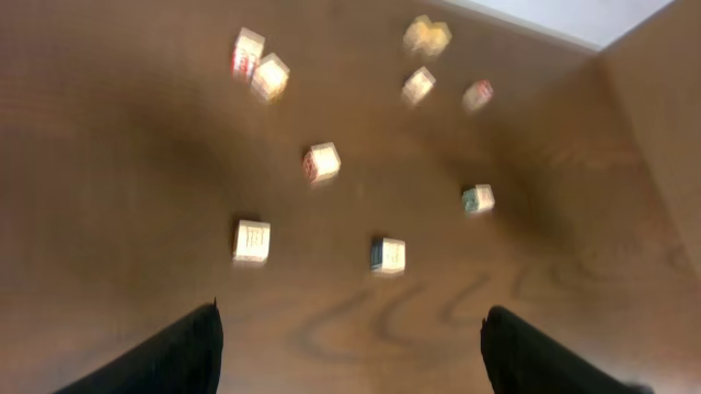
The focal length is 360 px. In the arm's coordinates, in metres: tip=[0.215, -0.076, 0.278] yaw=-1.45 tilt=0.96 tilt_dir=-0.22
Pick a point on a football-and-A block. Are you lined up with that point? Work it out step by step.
Football-and-A block: pixel (388, 258)
Spot straight below the gripper: (216, 347)
Offset right in the picture: about 0.171 m
Offset up in the picture: about 0.100 m
Picture right, in the arm's axes = (cos(yaw), sin(yaw)) = (cos(-1.45), sin(-1.45)) = (0.121, -0.993)
Picture up, in the arm's axes = (-sin(yaw), cos(yaw)) = (0.993, 0.121)
Move = offset right * picture right + offset up * picture up = 0.171 * (0.121, -0.993) + 0.100 * (0.993, 0.121) = (0.120, -0.158) m
New position = tip + move = (0.215, -0.076) + (0.120, -0.158) = (0.335, -0.234) m
Length of the move = sqrt(0.120^2 + (-0.158)^2) = 0.198 m
Lined up (within 0.02 m)? 0.198 >= 0.02, so no
